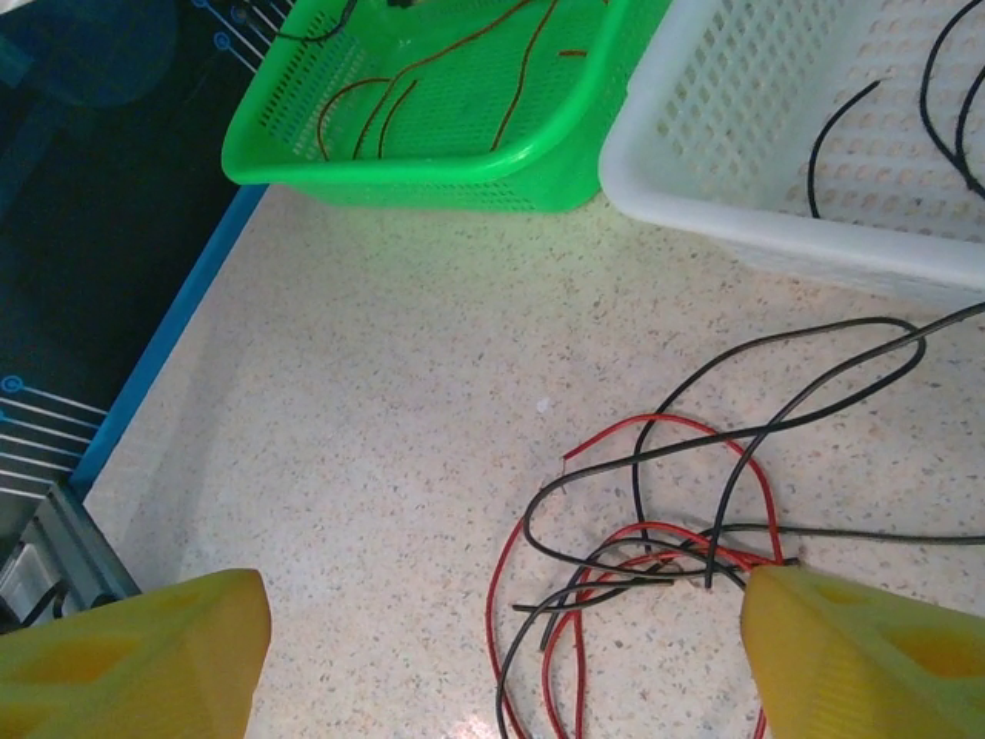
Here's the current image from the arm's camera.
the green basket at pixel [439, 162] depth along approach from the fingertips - 30 cm
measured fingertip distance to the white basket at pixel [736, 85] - 30 cm
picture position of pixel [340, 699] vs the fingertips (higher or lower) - lower
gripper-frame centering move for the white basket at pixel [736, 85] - right: 12 cm; up: 7 cm
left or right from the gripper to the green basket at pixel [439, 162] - left
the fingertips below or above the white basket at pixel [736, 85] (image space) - below
